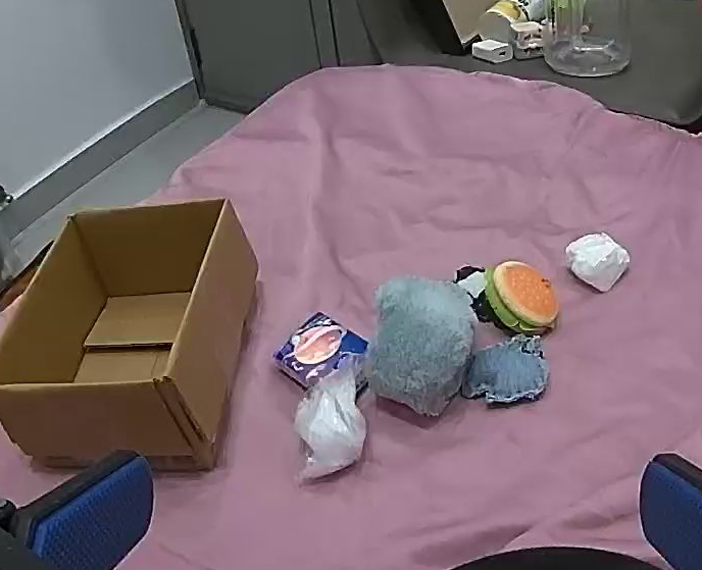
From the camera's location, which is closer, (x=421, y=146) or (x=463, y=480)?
(x=463, y=480)

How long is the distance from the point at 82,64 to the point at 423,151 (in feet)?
4.068

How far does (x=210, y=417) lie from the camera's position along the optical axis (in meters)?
0.509

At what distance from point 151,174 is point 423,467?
4.794 feet

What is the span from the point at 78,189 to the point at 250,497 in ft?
4.789

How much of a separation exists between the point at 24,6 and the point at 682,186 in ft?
4.751

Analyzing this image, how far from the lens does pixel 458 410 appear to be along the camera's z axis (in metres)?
0.512

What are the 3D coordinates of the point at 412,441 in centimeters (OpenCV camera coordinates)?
(4.1, 10.4, 50.1)

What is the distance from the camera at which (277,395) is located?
565mm

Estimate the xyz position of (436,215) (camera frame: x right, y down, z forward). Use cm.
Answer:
(7.8, -6.4, 69.4)

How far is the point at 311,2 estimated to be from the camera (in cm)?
162.3

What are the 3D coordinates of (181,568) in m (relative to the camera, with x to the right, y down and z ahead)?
(-0.111, 0.182, 0.461)

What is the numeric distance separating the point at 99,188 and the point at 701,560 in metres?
1.817

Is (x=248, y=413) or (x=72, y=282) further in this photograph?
(x=72, y=282)

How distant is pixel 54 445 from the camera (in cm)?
51.4

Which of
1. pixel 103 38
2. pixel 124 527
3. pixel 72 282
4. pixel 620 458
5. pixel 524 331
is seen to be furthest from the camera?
pixel 103 38

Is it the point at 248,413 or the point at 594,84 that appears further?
the point at 594,84

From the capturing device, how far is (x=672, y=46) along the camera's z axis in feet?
3.190

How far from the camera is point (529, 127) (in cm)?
77.2

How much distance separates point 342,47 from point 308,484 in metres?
1.337

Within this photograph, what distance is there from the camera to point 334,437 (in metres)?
0.479

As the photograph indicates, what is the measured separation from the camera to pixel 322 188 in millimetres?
750

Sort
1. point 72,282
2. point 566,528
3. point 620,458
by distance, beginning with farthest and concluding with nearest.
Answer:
point 72,282 → point 620,458 → point 566,528
